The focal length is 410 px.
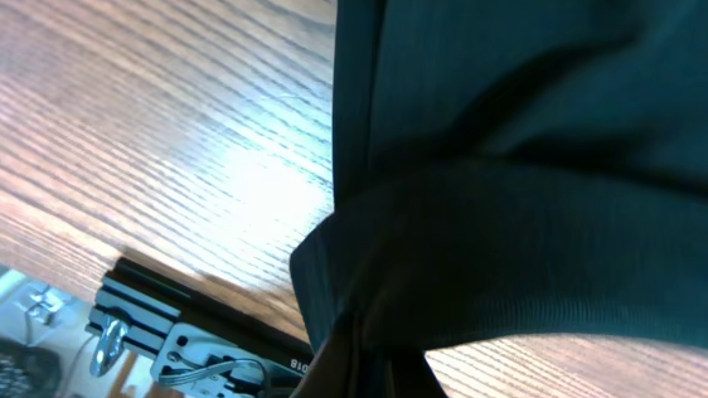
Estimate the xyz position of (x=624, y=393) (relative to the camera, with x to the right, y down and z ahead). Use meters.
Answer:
(0.192, 0.139, 0.283)

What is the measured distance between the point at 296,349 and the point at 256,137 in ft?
0.502

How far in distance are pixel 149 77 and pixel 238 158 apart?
0.059 m

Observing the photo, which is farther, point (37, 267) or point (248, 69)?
point (37, 267)

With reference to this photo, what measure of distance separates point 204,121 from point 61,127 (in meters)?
0.084

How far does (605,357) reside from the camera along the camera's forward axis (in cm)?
26.8

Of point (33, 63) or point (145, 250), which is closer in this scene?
point (33, 63)

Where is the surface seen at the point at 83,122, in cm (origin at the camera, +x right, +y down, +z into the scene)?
(-14.7, -4.2, 22.7)

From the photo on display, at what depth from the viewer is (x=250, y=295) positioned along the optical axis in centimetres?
27.8

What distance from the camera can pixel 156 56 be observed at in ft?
0.667

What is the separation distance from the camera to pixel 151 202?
249 mm

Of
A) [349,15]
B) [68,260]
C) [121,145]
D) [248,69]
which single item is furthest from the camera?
[68,260]

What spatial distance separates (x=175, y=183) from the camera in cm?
24.0

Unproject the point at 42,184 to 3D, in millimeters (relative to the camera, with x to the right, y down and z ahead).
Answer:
(-187, -9, 252)

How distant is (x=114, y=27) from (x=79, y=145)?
0.074 meters

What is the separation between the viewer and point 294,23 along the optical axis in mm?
187

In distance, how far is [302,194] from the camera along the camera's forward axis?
0.764 ft

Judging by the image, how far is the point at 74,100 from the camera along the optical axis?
0.725 feet

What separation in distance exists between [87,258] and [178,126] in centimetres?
12.8

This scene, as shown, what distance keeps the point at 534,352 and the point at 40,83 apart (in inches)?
13.17

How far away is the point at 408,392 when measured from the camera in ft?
0.198

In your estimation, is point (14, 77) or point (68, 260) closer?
point (14, 77)

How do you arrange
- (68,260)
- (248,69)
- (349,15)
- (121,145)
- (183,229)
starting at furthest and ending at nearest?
1. (68,260)
2. (183,229)
3. (121,145)
4. (248,69)
5. (349,15)
